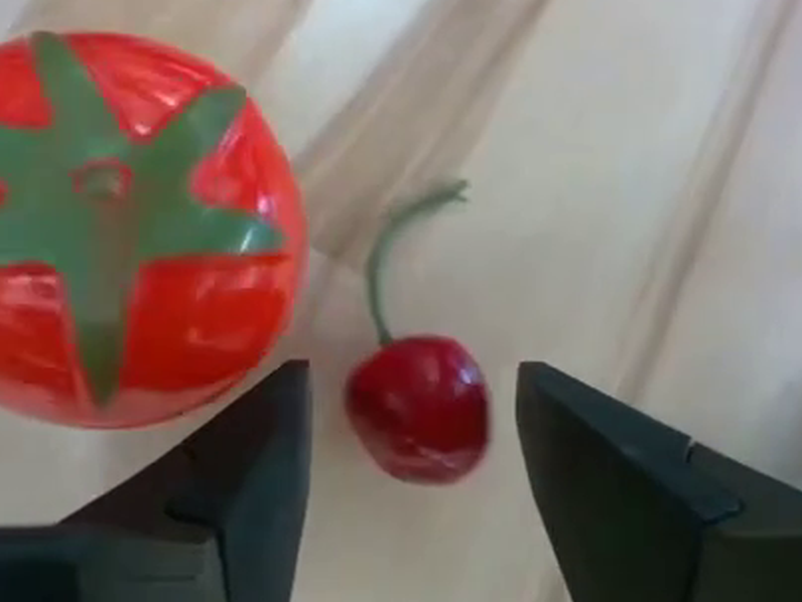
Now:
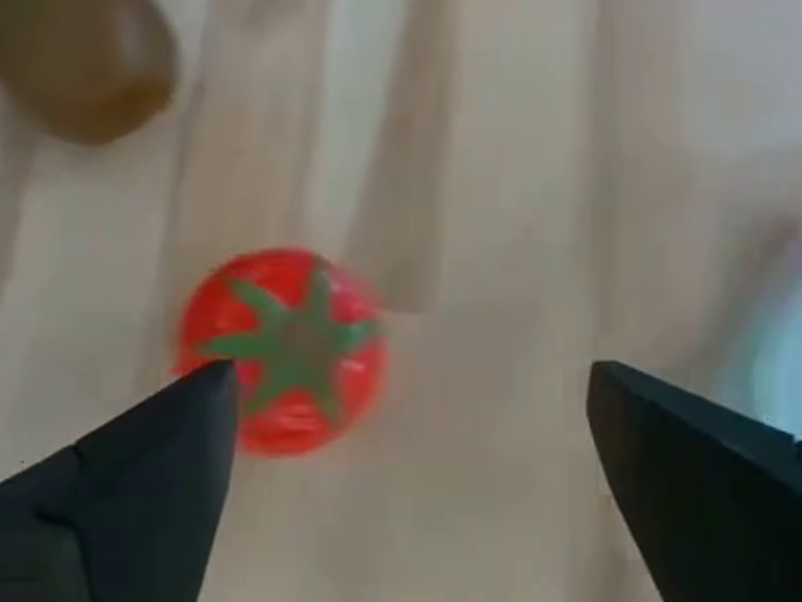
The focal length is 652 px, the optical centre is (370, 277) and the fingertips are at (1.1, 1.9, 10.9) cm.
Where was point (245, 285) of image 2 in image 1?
[68, 65]
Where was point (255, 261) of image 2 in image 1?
[110, 40]
